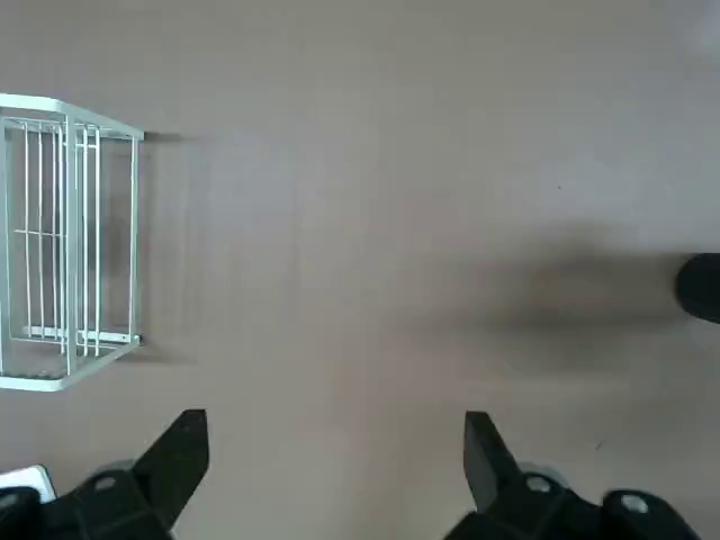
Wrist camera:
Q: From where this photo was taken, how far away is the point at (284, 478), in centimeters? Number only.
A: 68.0
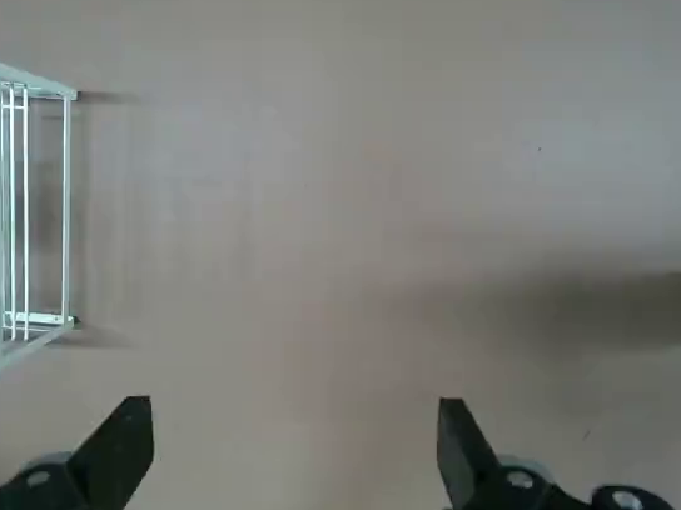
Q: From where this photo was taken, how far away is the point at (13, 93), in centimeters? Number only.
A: 55.2
